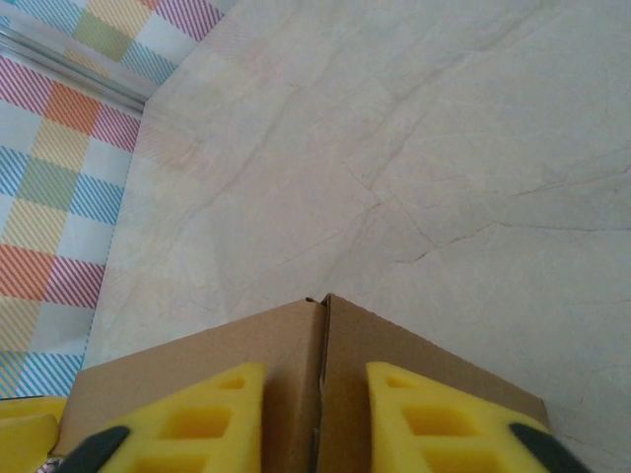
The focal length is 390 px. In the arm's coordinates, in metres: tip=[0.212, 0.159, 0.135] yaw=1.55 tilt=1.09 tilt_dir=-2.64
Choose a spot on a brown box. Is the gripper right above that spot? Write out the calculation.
Brown box: at (316, 347)
Where the gripper would land: (317, 383)
Gap right in the image: about 0.006 m
Gap up in the image: about 0.007 m
Image right, in the arm's axes = (cos(yaw), sin(yaw)) = (cos(1.55), sin(1.55)) = (0.021, 1.000)
Image up, in the arm's axes = (-sin(yaw), cos(yaw)) = (-1.000, 0.021)
Move = gap right * image right + gap up * image up = 0.006 * (0.021, 1.000) + 0.007 * (-1.000, 0.021) = (-0.007, 0.006) m
Target = tip + move = (0.212, 0.159) + (-0.007, 0.006) = (0.205, 0.165) m
Length of the move = sqrt((-0.007)^2 + 0.006^2) = 0.009 m
Lined up (within 0.02 m)? 0.009 < 0.02, so yes
